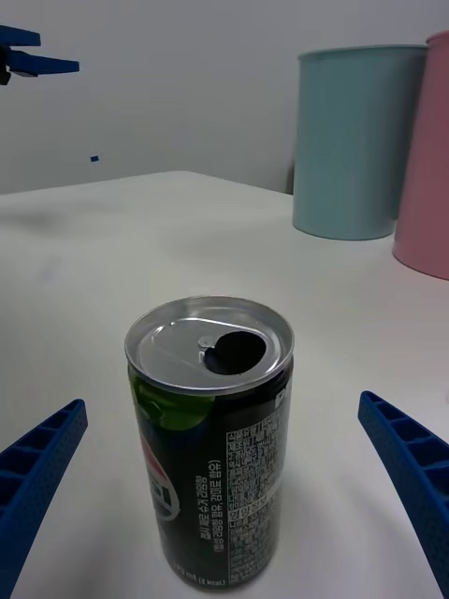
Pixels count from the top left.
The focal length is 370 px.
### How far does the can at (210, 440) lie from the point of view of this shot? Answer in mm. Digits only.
100

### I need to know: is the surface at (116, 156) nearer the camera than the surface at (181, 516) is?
No

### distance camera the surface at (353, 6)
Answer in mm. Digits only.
1811

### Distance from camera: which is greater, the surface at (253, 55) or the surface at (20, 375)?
surface at (253, 55)

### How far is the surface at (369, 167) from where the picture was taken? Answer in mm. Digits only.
451

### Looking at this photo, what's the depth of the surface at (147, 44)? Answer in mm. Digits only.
1329

